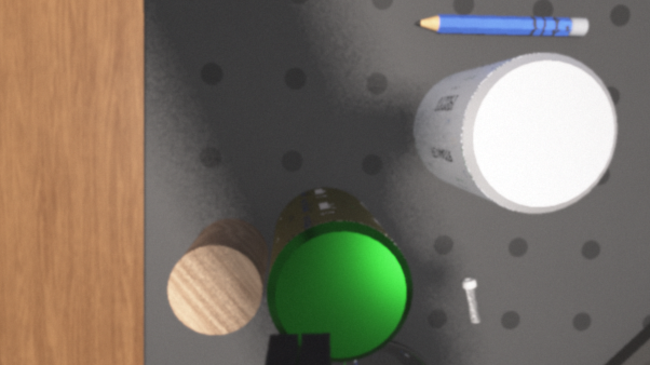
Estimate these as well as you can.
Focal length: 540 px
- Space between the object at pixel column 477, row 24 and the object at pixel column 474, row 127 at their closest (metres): 0.023 m
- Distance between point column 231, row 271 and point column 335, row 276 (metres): 0.069 m
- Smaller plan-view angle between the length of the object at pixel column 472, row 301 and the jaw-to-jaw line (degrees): 80 degrees
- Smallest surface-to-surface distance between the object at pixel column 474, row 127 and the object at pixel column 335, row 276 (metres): 0.047 m
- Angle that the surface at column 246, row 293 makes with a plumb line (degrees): 90 degrees
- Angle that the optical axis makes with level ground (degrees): 82 degrees
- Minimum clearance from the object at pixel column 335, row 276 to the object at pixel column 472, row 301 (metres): 0.065 m
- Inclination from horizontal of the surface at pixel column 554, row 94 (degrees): 0 degrees
